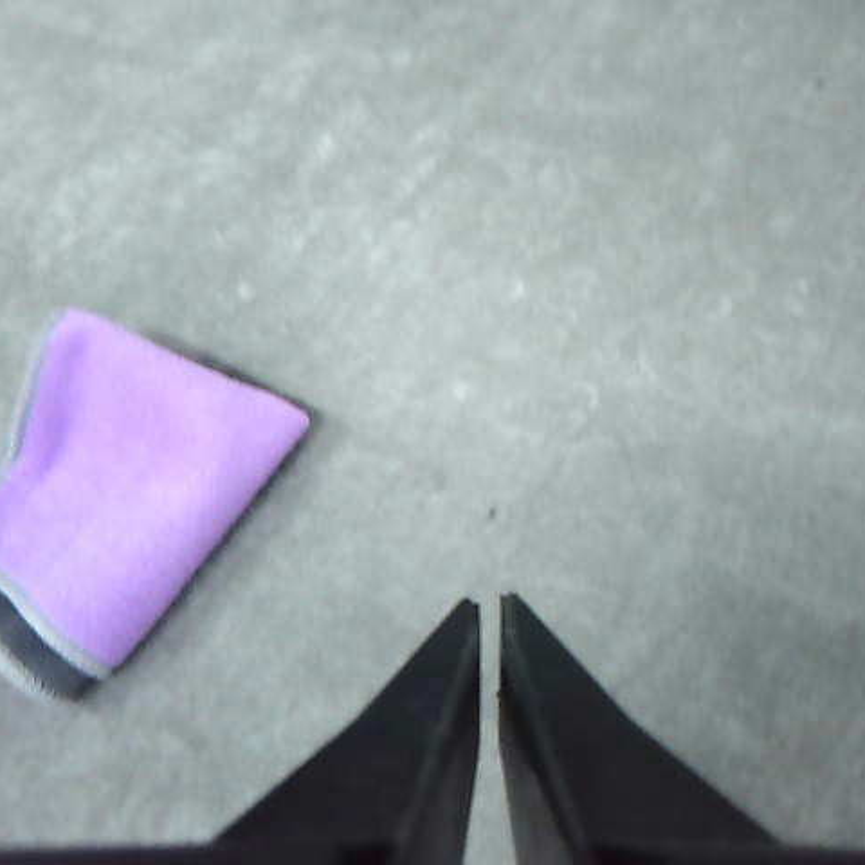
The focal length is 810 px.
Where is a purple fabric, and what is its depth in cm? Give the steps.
Position in the image: (145, 449)
Opposite edges: (26, 617), (191, 361)
Size in the image = √((191 - 26)² + (617 - 361)²) = 305 px
Physical size ≈ 11.0 cm
Depth = focal length · physical size / size in the image = 810 · 11.0 / 305 = 29.2 cm
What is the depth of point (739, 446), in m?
0.283
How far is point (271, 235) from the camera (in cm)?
39.6
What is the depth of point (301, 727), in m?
0.269
